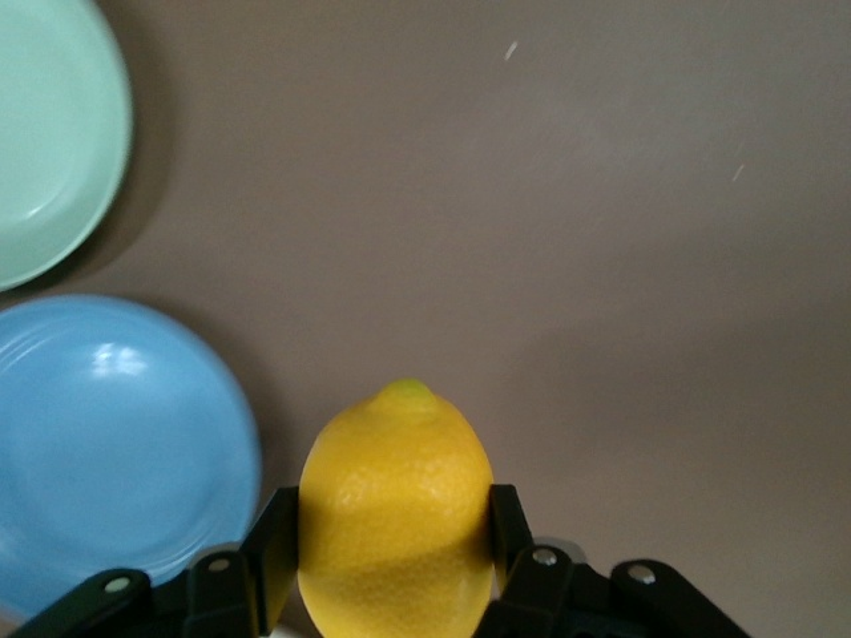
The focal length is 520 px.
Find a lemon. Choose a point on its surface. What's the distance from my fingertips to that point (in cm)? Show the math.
Where the fingertips would meet: at (395, 508), depth ≈ 16.4 cm
Lemon: at (394, 513), depth ≈ 12.9 cm
Ahead = object depth - fingertip depth = 12.9 - 16.4 = -3.5 cm
Right of the fingertips ≈ 0.2 cm
Down from the fingertips ≈ -1.1 cm
Total distance = √(ahead² + right² + down²) = √((-3.5)² + 0.2² + (-1.1)²) = 3.7 cm
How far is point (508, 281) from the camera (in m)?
0.323
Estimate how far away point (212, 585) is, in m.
0.105
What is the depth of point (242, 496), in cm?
31.2
